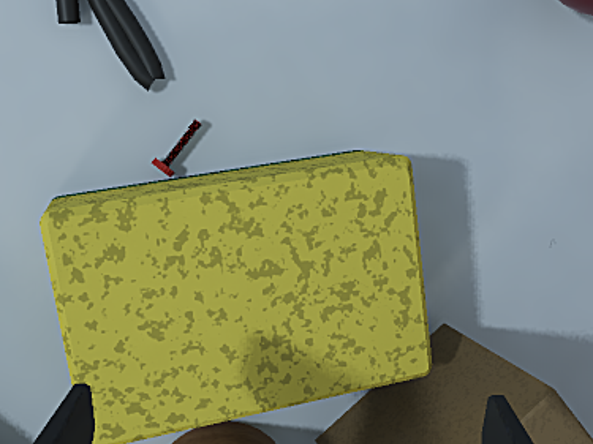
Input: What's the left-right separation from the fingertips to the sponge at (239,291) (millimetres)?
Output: 14 mm to the left
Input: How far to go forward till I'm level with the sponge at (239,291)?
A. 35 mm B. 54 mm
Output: B
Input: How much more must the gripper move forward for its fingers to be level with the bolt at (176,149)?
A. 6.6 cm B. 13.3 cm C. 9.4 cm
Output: C
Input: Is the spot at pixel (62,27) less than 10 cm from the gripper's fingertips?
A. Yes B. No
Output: B
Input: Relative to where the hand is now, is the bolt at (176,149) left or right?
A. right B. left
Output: B
